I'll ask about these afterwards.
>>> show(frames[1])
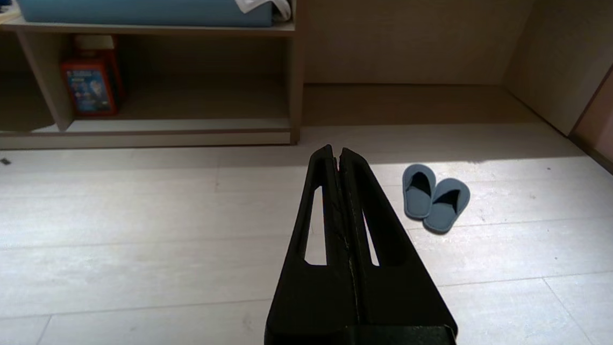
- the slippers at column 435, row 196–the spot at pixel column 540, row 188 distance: 1.4 feet
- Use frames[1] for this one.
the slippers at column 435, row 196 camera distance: 3.6 feet
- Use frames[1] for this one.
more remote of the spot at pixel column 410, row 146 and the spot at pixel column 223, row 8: the spot at pixel column 410, row 146
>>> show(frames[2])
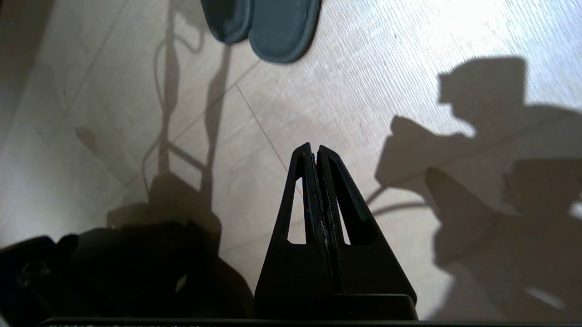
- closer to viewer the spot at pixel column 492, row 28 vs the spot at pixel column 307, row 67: the spot at pixel column 492, row 28
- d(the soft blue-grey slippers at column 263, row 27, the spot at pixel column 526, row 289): 1.2 feet
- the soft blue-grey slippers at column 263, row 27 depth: 1.0 feet
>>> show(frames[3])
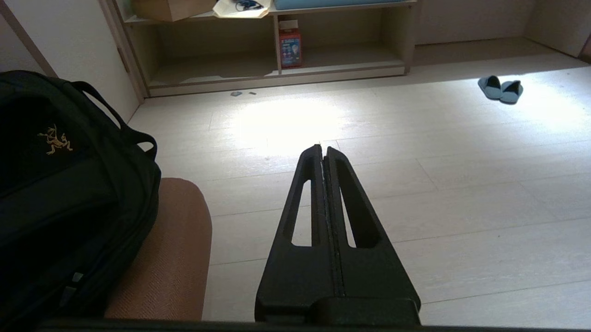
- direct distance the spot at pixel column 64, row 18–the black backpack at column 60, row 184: 4.1 feet
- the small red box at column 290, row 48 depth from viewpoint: 5.9 feet
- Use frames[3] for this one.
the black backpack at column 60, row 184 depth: 1.0 feet
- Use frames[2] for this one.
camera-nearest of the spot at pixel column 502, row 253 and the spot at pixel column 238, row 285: the spot at pixel column 502, row 253
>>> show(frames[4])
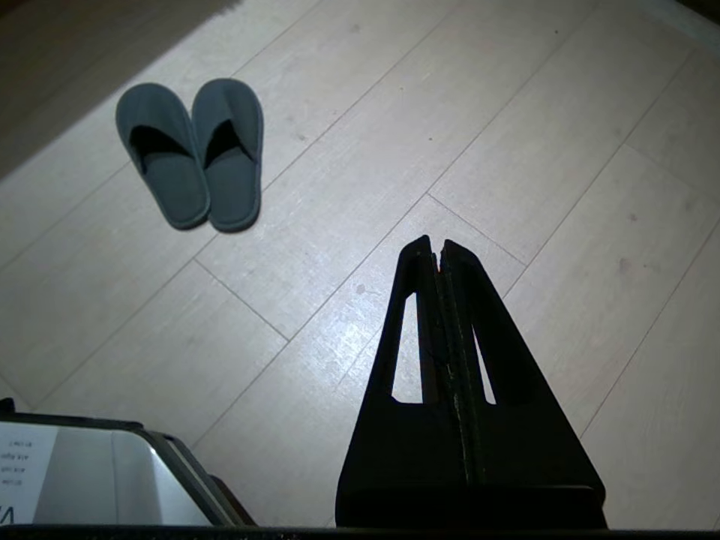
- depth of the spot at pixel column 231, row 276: 2.4 feet
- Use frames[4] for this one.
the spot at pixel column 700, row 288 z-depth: 2.3 feet
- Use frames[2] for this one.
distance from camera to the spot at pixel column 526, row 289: 0.9 feet
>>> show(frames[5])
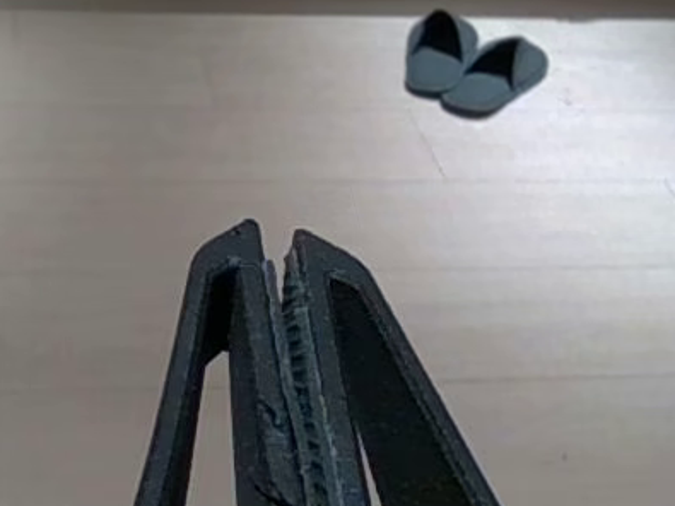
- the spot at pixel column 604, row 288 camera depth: 4.4 feet
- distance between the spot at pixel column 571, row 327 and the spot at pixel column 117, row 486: 1.8 feet
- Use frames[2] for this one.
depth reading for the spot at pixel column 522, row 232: 0.9 feet
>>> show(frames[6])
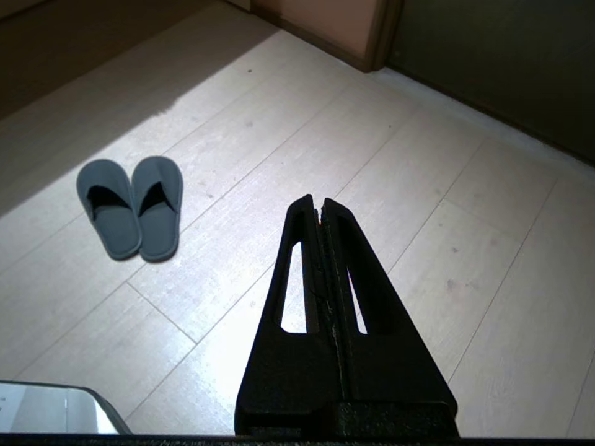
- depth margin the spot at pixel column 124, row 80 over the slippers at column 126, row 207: 0.8 feet
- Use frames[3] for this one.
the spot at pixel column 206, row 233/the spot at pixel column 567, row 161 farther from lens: the spot at pixel column 567, row 161
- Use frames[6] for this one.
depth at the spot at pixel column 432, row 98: 3.8 feet
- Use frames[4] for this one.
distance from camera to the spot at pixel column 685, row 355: 2.2 feet
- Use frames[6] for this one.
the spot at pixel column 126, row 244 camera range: 2.7 feet
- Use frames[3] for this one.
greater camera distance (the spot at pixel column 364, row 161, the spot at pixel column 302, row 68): the spot at pixel column 302, row 68
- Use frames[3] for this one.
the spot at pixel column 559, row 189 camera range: 3.5 feet
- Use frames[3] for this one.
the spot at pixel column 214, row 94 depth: 5.8 feet
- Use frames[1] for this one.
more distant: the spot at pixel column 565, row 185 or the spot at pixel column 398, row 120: the spot at pixel column 398, row 120
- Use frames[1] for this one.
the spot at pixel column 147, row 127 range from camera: 4.0 feet
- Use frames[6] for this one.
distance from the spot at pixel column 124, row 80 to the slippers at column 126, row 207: 1.5 feet
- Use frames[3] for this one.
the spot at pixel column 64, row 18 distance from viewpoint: 3.8 feet
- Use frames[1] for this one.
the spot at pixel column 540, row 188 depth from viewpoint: 3.9 feet
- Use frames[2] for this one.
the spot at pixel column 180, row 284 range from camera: 1.5 feet
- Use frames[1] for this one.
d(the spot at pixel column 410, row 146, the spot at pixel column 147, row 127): 3.2 feet
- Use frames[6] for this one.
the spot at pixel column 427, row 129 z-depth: 3.5 feet
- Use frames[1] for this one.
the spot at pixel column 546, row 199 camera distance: 3.8 feet
